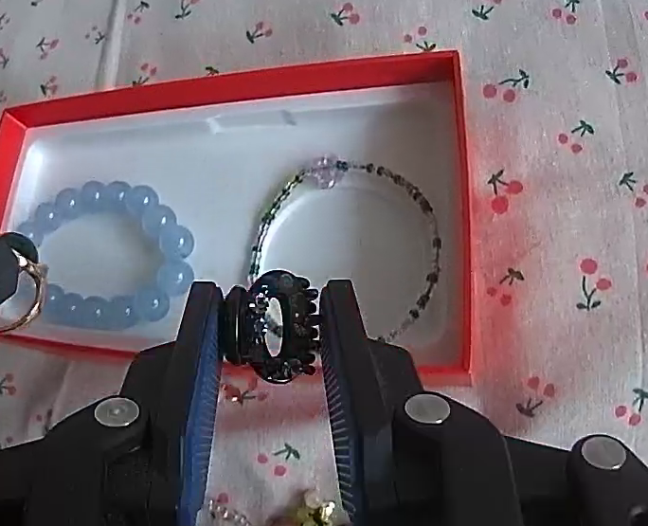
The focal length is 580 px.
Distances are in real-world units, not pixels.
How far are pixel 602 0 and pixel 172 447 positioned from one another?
223 mm

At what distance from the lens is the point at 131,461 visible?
0.249ft

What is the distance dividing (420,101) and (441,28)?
6.5 cm

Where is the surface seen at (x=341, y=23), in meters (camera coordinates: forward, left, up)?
(0.230, -0.008, 0.100)

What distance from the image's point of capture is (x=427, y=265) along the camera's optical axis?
0.17 meters

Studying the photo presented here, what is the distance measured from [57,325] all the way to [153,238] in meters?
0.05

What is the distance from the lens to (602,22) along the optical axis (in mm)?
200

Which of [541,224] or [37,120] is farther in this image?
[37,120]

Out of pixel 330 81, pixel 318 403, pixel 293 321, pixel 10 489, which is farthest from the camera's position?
pixel 318 403

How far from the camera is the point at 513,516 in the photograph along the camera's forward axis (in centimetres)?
6.4

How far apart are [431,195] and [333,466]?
0.320 feet

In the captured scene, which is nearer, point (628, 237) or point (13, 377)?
point (628, 237)

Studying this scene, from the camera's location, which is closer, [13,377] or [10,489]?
[10,489]

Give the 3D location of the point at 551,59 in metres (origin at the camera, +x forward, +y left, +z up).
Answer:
(0.206, -0.091, 0.076)

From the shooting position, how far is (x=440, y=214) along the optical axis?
167 mm

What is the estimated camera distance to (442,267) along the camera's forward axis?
162 mm

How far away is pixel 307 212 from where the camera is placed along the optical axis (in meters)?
0.18

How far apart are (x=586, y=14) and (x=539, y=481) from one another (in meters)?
0.20

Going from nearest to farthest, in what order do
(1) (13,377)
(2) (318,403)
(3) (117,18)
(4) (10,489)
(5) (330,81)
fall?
(4) (10,489) < (5) (330,81) < (2) (318,403) < (1) (13,377) < (3) (117,18)

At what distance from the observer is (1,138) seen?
207 millimetres

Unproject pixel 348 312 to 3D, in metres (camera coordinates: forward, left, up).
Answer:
(0.111, -0.005, -0.009)

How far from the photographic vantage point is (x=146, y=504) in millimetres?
70

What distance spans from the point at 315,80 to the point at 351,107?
1.5 centimetres
